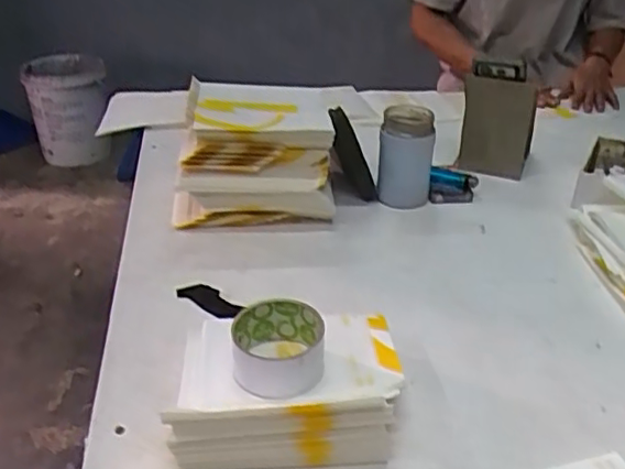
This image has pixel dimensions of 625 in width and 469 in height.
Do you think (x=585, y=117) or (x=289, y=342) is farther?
(x=585, y=117)

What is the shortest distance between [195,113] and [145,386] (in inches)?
17.31

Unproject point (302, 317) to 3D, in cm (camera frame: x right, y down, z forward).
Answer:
(-1.0, 7.9, 63.4)

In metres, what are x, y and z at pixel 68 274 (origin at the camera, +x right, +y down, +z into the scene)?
(-0.869, 0.143, 2.371)

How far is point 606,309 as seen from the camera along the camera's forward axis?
752 mm

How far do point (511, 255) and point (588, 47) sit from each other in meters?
1.283

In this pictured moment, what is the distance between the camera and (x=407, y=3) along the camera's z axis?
2.157 m

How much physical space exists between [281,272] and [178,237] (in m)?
0.194

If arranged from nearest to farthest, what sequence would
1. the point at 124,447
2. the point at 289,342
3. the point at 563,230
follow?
1. the point at 124,447
2. the point at 289,342
3. the point at 563,230

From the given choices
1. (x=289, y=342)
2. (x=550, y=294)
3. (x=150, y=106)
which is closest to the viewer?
(x=289, y=342)

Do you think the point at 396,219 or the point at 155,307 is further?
the point at 396,219

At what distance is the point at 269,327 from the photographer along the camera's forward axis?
2.127ft

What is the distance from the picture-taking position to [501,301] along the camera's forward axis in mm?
765

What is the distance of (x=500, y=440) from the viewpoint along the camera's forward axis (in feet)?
1.916

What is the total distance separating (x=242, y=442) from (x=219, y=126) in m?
0.519

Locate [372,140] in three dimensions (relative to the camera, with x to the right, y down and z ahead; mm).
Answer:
(129, -203, 1434)

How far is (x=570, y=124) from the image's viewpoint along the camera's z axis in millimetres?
1426

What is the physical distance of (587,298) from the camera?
0.769 metres

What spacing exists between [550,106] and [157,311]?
1.061 metres

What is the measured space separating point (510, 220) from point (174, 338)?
0.527m

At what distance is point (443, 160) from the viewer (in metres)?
1.280

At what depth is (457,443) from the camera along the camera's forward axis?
58.6 centimetres

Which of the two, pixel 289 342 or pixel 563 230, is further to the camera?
pixel 563 230
